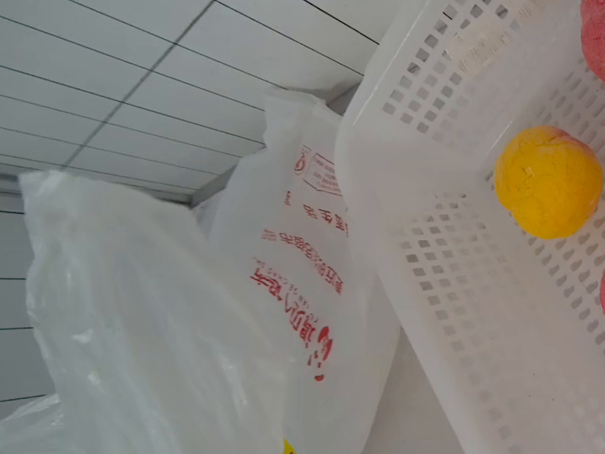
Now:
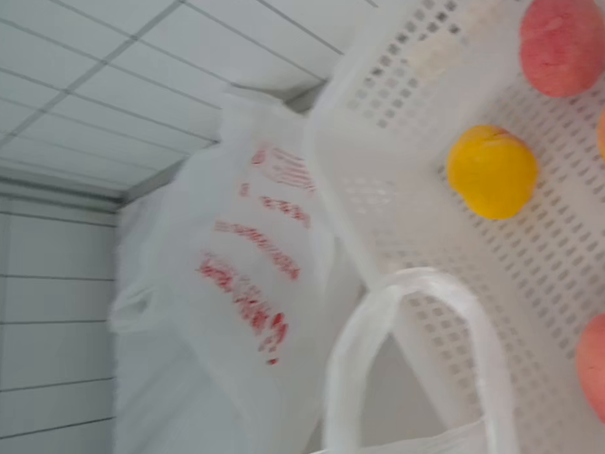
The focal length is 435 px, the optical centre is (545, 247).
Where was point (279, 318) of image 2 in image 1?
[325, 332]
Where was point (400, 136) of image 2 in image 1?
[442, 142]
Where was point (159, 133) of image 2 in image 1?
[213, 138]
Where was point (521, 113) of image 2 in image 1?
[581, 108]
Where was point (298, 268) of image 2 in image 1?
[342, 281]
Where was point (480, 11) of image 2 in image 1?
out of view
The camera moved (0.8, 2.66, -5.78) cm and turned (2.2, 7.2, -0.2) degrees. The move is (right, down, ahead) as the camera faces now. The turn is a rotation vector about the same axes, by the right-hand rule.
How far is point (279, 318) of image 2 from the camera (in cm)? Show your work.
Match in image 1: (325, 332)
Lens distortion: small, but non-square pixels can throw off triangulation
Depth by eye ≈ 46.7 cm
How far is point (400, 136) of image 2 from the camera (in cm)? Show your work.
Match in image 1: (442, 142)
Lens distortion: small, but non-square pixels can throw off triangulation
Depth by eye ≈ 36.3 cm
